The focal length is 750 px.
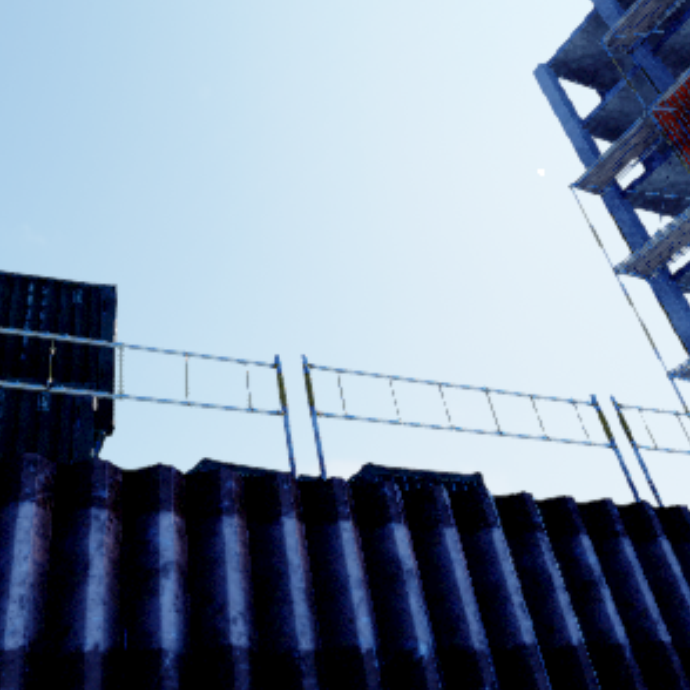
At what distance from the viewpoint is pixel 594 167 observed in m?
28.8

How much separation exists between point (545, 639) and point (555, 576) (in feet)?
1.66

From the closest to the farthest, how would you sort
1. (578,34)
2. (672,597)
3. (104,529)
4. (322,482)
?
(104,529) < (322,482) < (672,597) < (578,34)

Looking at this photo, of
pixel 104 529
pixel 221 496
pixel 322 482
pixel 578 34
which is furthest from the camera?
pixel 578 34

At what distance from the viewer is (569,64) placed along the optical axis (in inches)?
1345

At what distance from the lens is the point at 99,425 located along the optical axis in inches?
441

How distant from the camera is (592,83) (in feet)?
116

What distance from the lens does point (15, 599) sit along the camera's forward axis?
16.2 ft

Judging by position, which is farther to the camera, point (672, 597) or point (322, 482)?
point (672, 597)

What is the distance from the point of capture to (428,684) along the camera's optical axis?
617cm

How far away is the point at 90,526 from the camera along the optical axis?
212 inches

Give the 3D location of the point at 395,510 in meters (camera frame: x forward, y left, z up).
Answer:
(6.78, -0.35, -1.28)

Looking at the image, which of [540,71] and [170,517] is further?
[540,71]

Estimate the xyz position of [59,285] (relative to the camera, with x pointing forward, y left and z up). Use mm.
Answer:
(11969, 4751, 1011)

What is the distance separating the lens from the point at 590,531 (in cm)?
800

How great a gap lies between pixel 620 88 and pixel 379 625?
29.3 meters

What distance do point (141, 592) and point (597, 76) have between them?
35.5 metres

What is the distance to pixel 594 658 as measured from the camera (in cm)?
726

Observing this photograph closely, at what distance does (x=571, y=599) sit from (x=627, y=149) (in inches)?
957

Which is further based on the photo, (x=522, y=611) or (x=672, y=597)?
(x=672, y=597)

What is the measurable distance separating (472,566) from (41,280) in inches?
322

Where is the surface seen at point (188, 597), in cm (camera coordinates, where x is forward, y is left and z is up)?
(567, 115, -171)

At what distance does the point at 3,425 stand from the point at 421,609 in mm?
5491
